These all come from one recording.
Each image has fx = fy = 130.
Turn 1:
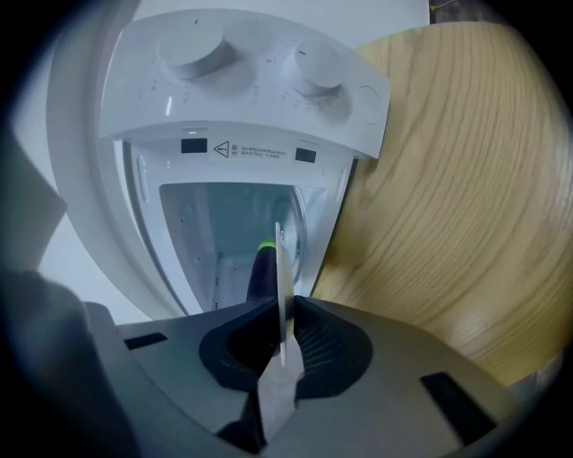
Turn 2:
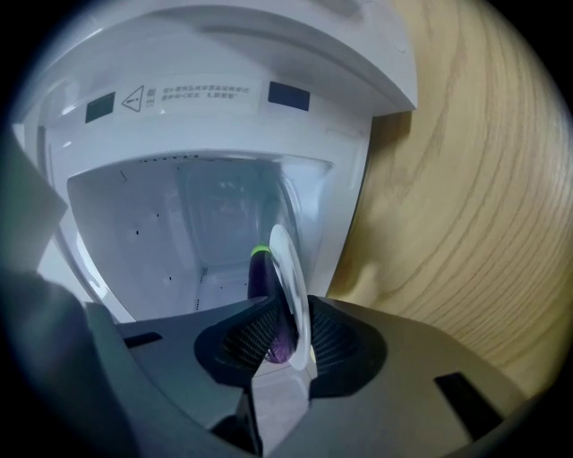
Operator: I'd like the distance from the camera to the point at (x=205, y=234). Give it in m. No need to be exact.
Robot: 0.31 metres.
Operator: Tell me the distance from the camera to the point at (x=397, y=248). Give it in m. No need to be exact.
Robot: 0.09 metres.
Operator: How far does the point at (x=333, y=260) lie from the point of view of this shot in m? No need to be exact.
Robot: 0.13 metres.
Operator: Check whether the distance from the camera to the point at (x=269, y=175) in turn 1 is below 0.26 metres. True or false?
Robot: True.
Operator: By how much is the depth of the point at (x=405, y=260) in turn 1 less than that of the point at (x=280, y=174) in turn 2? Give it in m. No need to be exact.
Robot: 0.06 metres.
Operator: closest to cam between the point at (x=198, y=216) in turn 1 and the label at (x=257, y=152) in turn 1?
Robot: The label at (x=257, y=152) in turn 1.
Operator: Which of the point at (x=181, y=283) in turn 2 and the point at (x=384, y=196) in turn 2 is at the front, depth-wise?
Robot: The point at (x=384, y=196) in turn 2.
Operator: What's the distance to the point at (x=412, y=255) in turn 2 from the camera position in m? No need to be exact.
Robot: 0.08 metres.
